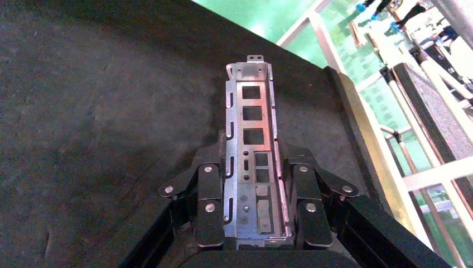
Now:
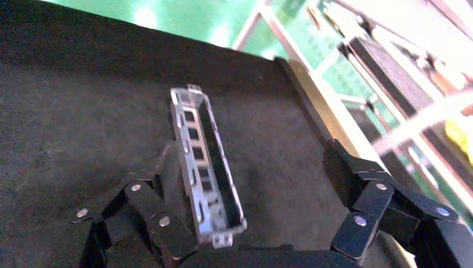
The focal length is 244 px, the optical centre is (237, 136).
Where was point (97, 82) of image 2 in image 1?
[154, 55]
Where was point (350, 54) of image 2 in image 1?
[391, 79]
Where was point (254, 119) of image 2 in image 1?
[299, 127]
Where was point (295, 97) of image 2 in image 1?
[340, 113]
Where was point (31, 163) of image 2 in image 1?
[78, 126]
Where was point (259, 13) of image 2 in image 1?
[307, 18]
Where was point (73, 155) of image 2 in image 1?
[120, 126]
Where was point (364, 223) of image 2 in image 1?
on the gripper
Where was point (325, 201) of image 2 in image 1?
hidden
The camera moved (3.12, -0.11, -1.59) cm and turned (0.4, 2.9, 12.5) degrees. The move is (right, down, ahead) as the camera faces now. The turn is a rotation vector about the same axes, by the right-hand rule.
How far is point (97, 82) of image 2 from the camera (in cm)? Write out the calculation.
Match in image 1: (154, 55)
Lens distortion: small
Corrected for the turn = (154, 55) rotated by (-0.4, -2.9, -12.5) degrees = (124, 77)
Shift in x = 124 - 97 = 27 px
Pixels from centre = 124 - 237 = -113 px
Depth = (focal length * move right - pixels from centre * move ahead) / shift = (244 * 3.12 - (-113) * (-1.59)) / 27 = (761.28 - 179.67) / 27 = 581.61 / 27 = 21.5 cm
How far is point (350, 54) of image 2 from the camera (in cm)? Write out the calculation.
Match in image 1: (391, 79)
Lens distortion: small
Corrected for the turn = (391, 79) rotated by (-0.4, -2.9, -12.5) degrees = (359, 53)
Shift in x = 359 - 350 = 9 px, too small to triangulate
Estimated depth ~ 97.9 cm
